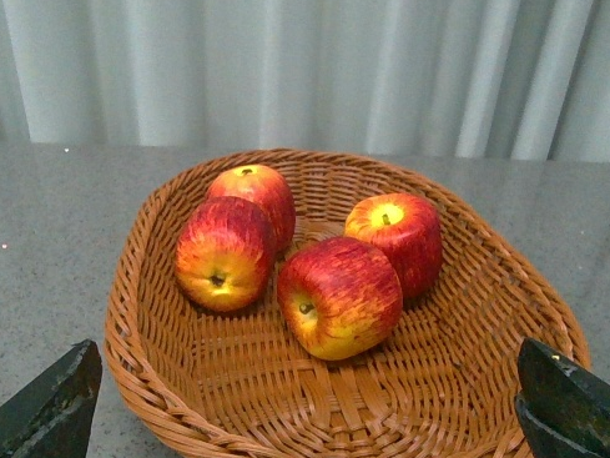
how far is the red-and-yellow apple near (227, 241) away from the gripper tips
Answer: 20.3 centimeters.
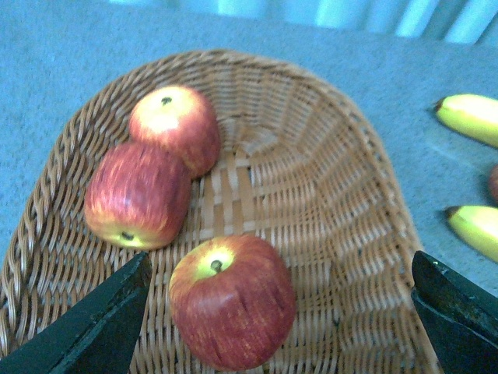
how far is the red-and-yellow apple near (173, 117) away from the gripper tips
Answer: 14.9 centimeters.
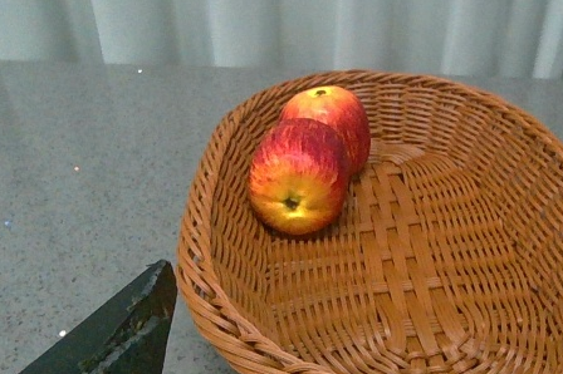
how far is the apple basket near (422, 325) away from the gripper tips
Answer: 18.0 centimeters.
